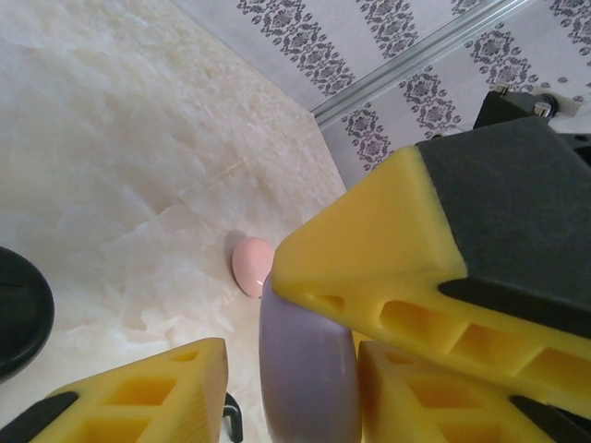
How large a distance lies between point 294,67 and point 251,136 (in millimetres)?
274

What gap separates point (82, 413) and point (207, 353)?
2.6cm

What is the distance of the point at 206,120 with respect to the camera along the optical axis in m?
0.337

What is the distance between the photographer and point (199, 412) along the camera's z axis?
0.223 feet

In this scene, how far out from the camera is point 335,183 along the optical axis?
0.644m

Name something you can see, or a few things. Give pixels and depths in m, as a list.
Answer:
- pink case (251, 266): 0.263 m
- black case (17, 309): 0.121 m

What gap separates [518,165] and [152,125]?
25.3 cm

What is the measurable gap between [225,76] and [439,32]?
1.547ft

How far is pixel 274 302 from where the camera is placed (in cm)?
7.5

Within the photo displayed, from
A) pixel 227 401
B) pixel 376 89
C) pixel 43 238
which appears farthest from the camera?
pixel 376 89

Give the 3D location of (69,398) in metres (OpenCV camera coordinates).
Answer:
(-0.037, 0.029, 0.060)

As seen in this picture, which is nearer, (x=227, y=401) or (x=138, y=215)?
(x=227, y=401)

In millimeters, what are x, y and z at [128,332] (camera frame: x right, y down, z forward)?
(-78, 53, 176)

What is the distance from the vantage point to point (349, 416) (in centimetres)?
7.1

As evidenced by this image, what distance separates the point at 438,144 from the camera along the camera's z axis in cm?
7.2

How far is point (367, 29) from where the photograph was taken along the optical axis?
0.601m

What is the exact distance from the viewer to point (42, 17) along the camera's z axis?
21.8cm

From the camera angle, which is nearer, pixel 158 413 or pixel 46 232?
pixel 158 413
